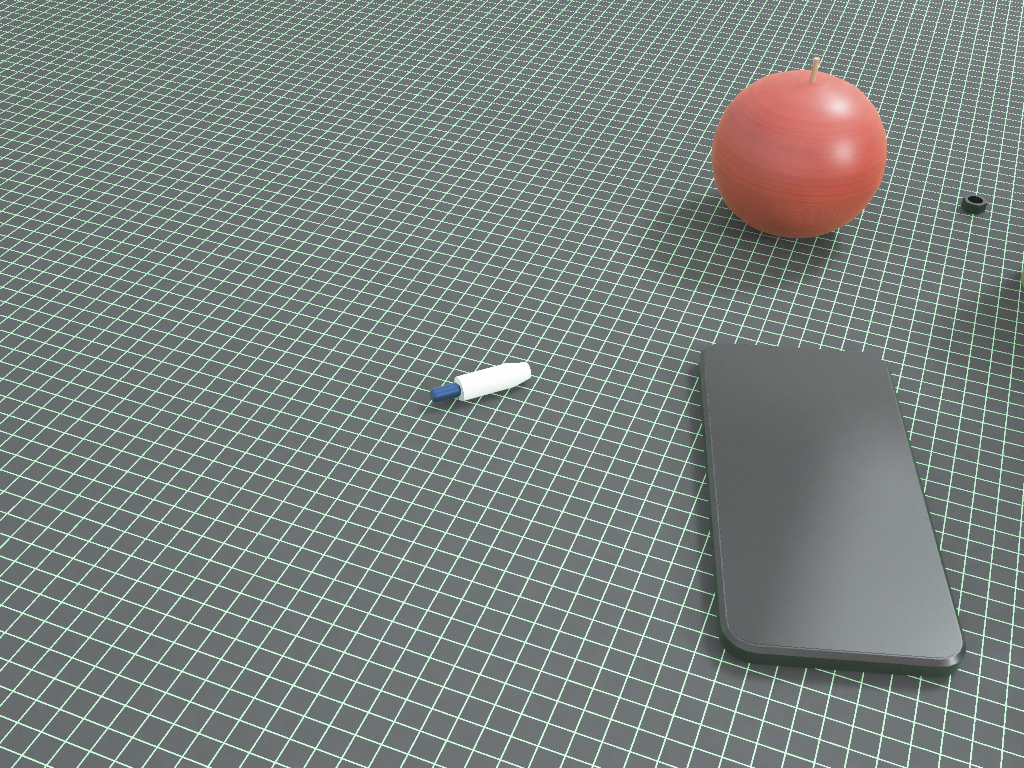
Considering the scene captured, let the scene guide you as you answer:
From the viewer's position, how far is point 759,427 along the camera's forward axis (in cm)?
42.4

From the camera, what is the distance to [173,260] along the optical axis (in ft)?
1.678

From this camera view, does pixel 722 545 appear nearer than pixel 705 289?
Yes

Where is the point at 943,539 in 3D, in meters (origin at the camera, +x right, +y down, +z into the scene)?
(0.143, 0.051, 0.396)

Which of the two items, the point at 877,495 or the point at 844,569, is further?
the point at 877,495

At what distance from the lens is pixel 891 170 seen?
590mm

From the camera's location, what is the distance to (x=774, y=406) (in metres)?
0.434

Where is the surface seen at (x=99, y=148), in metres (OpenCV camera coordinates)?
(-0.202, -0.115, 0.586)

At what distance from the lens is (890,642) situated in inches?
13.83

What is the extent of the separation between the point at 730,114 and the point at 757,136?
23 millimetres

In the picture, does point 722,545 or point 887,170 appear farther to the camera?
point 887,170

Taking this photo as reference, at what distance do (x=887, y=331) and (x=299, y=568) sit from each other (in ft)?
0.844

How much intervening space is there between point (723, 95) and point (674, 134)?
0.185ft

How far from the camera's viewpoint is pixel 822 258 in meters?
0.526

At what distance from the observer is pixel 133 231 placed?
528 millimetres

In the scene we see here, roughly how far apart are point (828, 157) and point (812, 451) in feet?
0.464

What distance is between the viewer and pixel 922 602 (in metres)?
0.363
